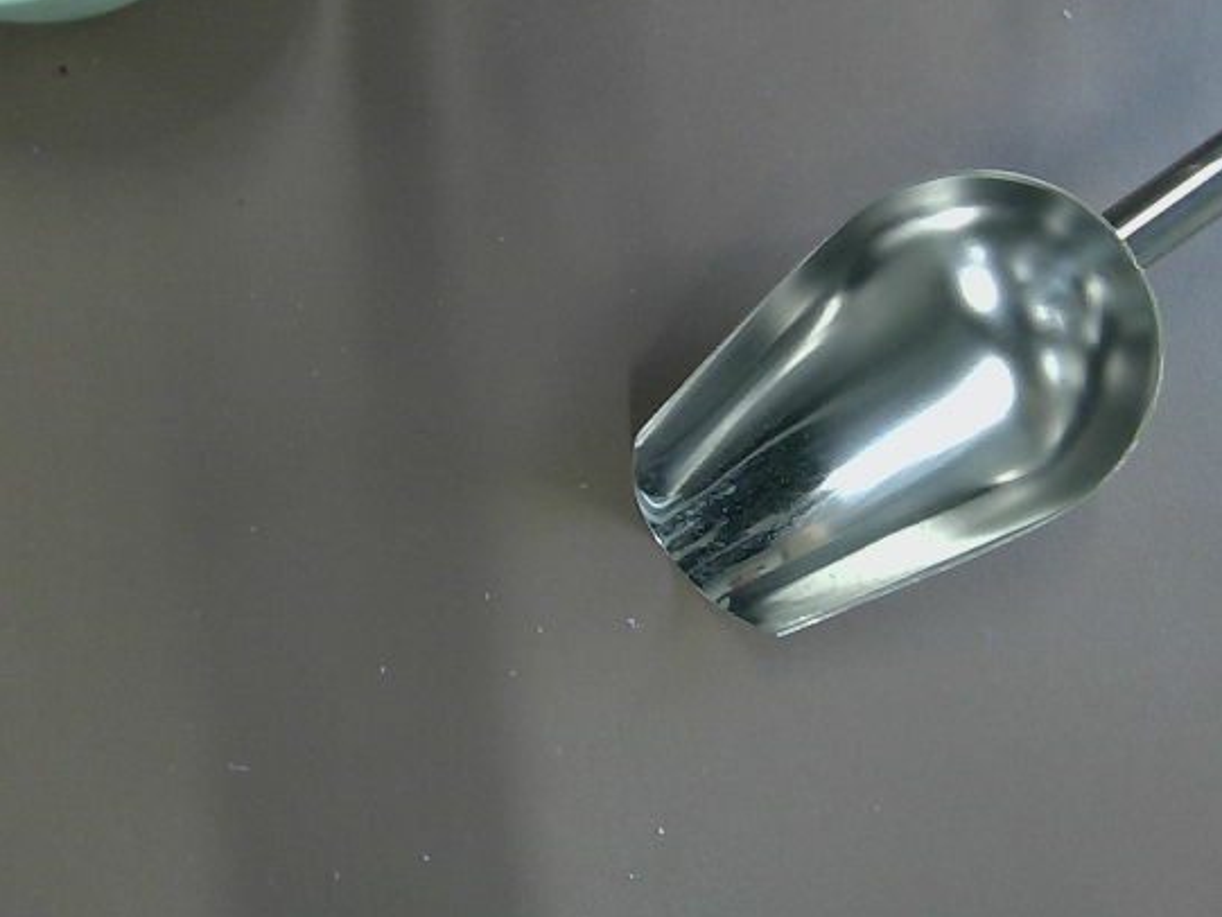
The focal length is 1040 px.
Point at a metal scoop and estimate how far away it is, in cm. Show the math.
Location: (947, 376)
Opposite edges: (959, 174), (1104, 477)
Size in the image = √((1104 − 959)² + (477 − 174)²) = 336 px
Actual size ≈ 8.9 cm
Depth = focal length × actual size ÷ size in the image = 1040 × 8.9 ÷ 336 = 27.5 cm
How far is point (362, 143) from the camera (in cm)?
31.0
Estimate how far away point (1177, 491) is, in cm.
31.6
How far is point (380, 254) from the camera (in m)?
0.310
